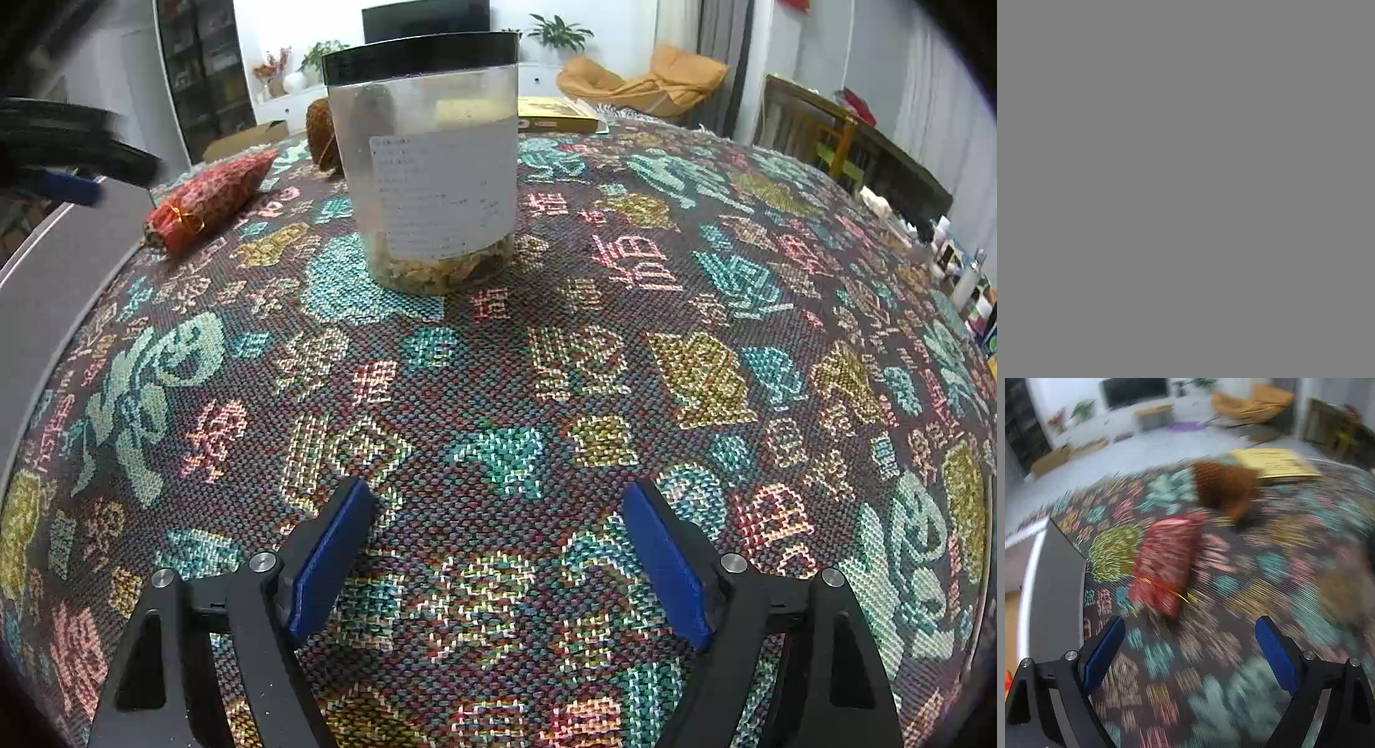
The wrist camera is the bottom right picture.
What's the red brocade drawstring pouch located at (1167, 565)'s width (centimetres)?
My estimate is 6.7 centimetres.

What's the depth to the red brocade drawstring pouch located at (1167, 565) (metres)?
Close to 0.190 metres.

